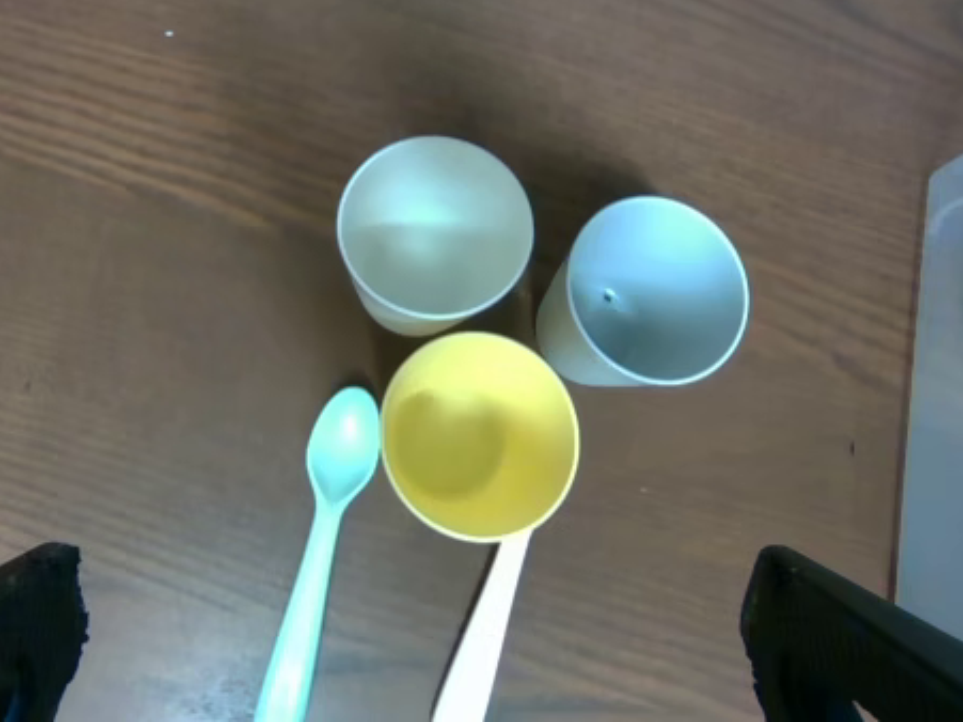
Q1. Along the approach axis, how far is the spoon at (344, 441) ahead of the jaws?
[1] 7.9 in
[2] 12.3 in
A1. [1]

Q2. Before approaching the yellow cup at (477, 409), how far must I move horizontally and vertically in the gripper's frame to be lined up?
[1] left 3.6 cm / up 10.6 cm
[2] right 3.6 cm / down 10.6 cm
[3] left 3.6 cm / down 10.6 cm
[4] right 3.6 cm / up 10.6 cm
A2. [2]

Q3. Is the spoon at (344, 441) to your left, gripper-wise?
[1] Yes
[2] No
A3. [1]

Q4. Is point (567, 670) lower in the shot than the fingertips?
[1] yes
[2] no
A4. [1]

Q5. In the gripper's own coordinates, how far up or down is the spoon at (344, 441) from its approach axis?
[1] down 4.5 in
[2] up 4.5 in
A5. [1]

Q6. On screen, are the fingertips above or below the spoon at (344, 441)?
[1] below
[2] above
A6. [1]

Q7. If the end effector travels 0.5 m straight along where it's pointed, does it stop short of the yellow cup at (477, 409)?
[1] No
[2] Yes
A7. [1]

